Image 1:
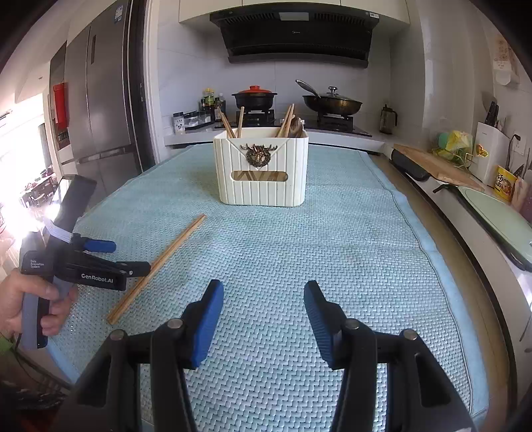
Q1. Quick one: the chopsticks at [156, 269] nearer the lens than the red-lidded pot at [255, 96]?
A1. yes

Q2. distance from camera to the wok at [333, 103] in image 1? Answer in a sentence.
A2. I'd estimate 79 cm.

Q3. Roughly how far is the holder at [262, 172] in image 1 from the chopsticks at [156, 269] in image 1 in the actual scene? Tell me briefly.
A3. Somewhere around 22 cm.

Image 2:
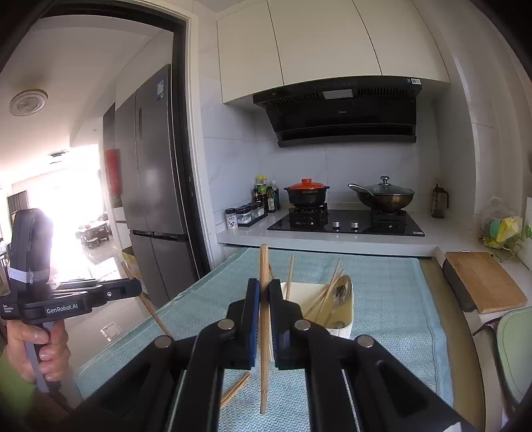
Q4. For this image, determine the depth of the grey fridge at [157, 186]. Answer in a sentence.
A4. I'd say 110 cm.

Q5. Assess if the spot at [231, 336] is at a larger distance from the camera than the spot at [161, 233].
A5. no

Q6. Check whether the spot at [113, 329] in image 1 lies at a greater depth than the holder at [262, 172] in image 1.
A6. no

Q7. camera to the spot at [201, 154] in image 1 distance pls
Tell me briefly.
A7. Estimated at 71 cm.

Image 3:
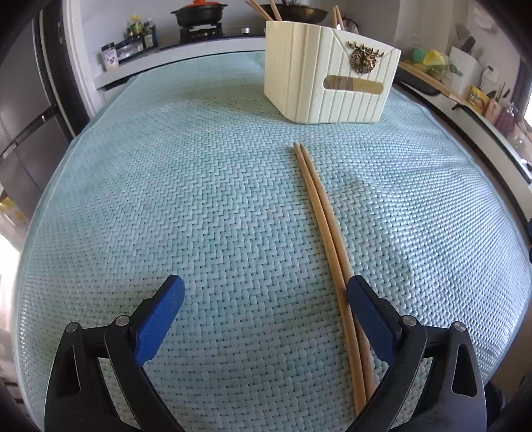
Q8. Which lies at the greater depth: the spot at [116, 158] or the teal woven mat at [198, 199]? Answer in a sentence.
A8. The spot at [116, 158] is further away.

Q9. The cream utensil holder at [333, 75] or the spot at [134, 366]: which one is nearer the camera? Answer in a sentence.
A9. The closer one is the spot at [134, 366].

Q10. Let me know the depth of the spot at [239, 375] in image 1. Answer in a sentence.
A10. The camera is 14 cm from the spot at [239, 375] in image 1.

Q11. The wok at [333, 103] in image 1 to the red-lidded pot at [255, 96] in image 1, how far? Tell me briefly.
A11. approx 40 cm

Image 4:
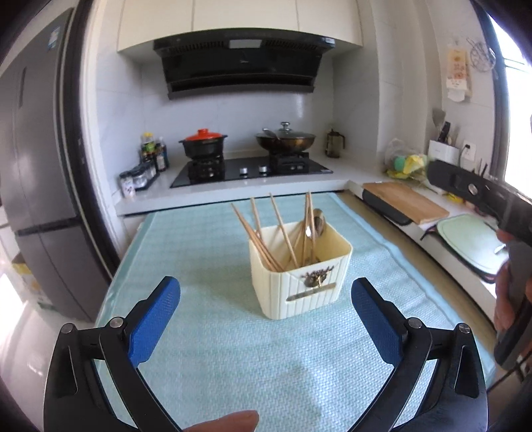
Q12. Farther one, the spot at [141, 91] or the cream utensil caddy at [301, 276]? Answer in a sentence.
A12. The spot at [141, 91] is farther.

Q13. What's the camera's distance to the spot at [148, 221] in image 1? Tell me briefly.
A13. 34 cm.

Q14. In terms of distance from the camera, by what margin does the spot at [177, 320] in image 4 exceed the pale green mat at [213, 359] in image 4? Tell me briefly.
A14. By about 7 cm.

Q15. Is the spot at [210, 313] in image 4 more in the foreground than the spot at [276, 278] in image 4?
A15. no

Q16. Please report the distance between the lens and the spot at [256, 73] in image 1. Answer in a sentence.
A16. I'd estimate 108 cm.

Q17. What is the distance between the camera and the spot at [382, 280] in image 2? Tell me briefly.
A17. About 56 cm from the camera.

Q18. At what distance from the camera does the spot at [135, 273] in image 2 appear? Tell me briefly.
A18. 176 cm, roughly.

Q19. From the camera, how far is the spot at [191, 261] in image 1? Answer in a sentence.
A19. The spot at [191, 261] in image 1 sits about 25 cm away.

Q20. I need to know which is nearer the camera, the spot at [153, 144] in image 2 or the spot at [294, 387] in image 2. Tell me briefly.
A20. Looks like the spot at [294, 387] in image 2.

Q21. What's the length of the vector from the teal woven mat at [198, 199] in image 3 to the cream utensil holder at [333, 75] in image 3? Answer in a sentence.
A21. They're about 19 cm apart.

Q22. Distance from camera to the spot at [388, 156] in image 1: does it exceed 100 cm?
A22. no

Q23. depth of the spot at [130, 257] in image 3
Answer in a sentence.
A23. It's 13 cm away.

